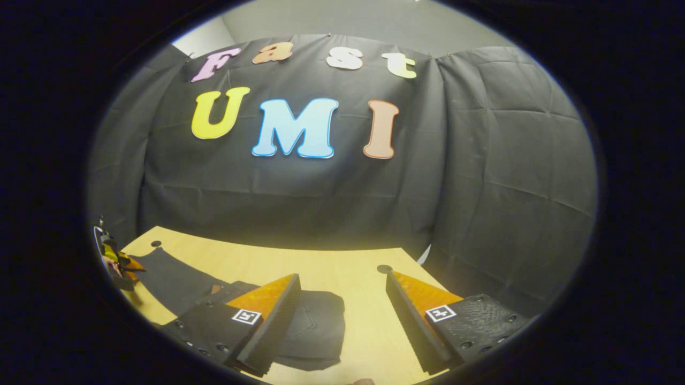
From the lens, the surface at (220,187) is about 70.0 cm away.
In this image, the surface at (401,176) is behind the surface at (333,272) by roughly 27.6 cm.
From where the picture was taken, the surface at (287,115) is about 65.8 cm away.
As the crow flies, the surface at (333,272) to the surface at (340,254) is 13.0 cm.
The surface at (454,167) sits 72.6 cm from the camera.
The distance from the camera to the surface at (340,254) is 64.3 cm.
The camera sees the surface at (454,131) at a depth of 69.9 cm.
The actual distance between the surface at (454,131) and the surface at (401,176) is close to 43.3 cm.
